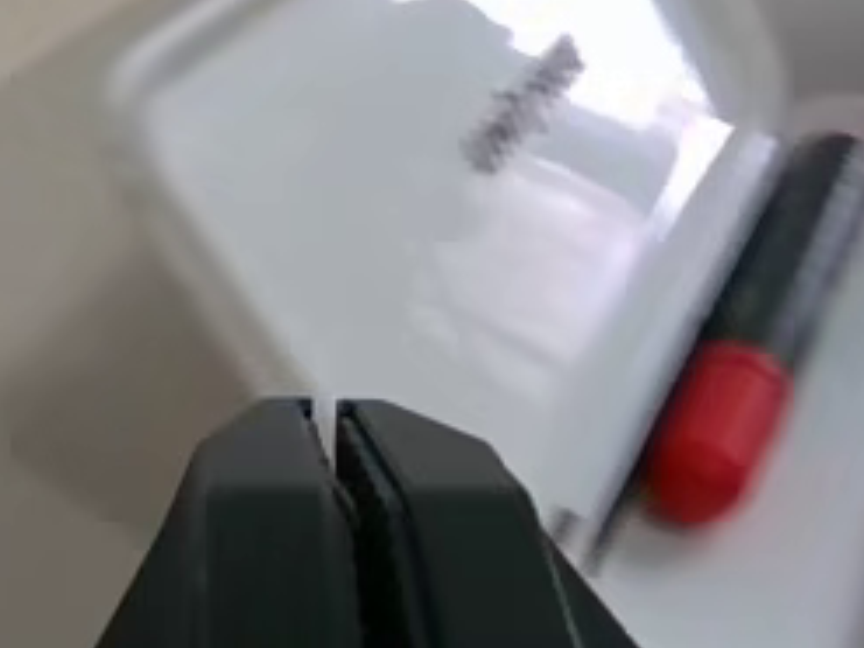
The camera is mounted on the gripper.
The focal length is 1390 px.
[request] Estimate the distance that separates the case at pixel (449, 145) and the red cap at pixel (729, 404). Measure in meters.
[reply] About 0.060 m.
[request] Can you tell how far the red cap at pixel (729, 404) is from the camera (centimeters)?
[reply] The red cap at pixel (729, 404) sits about 21.7 cm away.
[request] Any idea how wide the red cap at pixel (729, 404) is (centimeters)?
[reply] About 1.6 cm, judging by the image.
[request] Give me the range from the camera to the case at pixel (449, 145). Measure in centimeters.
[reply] I'd say 21.3 cm.
